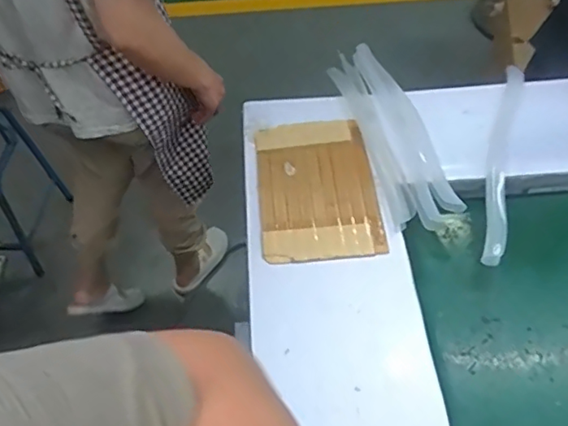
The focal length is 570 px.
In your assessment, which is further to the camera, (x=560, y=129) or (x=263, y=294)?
(x=560, y=129)

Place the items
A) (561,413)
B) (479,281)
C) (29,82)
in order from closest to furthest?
(561,413) → (479,281) → (29,82)

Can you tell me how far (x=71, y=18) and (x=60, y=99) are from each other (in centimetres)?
19.9

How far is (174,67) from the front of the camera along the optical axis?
0.966 metres

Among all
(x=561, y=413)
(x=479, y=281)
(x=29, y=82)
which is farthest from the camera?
(x=29, y=82)

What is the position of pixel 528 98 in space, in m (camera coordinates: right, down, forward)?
(0.474, -0.221, 1.104)

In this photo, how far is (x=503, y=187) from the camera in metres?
0.992

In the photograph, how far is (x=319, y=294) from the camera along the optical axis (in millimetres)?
851

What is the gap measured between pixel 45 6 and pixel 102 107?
0.224 m

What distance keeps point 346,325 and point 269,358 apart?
12.0 centimetres

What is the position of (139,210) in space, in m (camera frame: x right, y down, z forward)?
(-0.415, -0.006, 1.636)

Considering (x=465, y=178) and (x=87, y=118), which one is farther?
(x=87, y=118)

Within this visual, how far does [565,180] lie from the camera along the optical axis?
1024 mm

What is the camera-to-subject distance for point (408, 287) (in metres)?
0.842

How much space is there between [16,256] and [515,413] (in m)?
1.737

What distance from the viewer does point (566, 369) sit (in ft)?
2.671

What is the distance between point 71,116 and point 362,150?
1.845 ft

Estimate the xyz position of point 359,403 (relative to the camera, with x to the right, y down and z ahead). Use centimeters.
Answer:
(9.9, 24.8, 74.3)

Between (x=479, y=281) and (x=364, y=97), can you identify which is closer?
(x=479, y=281)

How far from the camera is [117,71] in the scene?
1.017 metres

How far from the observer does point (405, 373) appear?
0.761 metres

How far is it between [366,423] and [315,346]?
125 millimetres

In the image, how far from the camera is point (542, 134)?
3.466 feet
